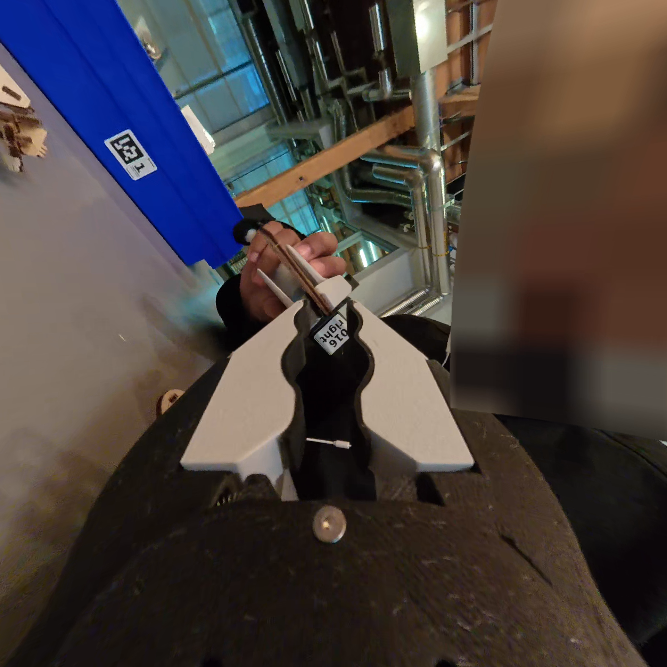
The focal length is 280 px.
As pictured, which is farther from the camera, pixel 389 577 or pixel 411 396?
pixel 411 396

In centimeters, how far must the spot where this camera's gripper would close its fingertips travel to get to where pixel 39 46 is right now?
36.5

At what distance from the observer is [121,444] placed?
0.116 metres

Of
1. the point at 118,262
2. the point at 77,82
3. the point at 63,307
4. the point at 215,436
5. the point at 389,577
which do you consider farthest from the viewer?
the point at 77,82

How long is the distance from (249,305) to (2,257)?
18.4 centimetres

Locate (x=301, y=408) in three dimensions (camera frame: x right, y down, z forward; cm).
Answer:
(-0.9, 2.1, 7.7)

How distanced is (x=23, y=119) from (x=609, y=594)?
1.457 ft

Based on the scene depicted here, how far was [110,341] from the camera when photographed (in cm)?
14.7

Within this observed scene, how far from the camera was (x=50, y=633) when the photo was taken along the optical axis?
0.041m

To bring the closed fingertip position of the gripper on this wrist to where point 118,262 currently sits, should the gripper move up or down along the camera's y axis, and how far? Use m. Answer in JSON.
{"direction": "up", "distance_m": 0.038}

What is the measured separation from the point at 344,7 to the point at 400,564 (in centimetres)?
470.1

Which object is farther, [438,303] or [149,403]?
[438,303]

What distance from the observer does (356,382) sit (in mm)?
352

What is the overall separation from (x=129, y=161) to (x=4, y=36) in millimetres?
109

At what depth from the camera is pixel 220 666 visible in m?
0.040

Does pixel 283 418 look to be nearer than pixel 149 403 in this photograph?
Yes

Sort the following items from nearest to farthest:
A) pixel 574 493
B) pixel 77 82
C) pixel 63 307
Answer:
1. pixel 63 307
2. pixel 574 493
3. pixel 77 82

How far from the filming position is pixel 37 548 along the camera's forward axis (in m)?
0.073

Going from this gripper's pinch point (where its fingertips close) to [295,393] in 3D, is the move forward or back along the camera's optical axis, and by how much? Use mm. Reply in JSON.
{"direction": "back", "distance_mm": 71}

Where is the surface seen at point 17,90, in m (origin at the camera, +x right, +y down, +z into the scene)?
(-0.159, -0.122, 0.141)

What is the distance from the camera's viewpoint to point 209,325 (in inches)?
12.99

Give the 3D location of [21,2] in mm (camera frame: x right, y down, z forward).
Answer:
(-258, -273, 231)

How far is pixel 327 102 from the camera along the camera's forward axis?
12.674ft

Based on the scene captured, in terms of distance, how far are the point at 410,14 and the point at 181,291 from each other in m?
2.877

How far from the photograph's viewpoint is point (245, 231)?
265 millimetres

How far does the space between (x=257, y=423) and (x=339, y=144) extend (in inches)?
126.26

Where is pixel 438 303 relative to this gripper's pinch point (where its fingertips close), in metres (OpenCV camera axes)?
(1.273, -0.352, 3.225)
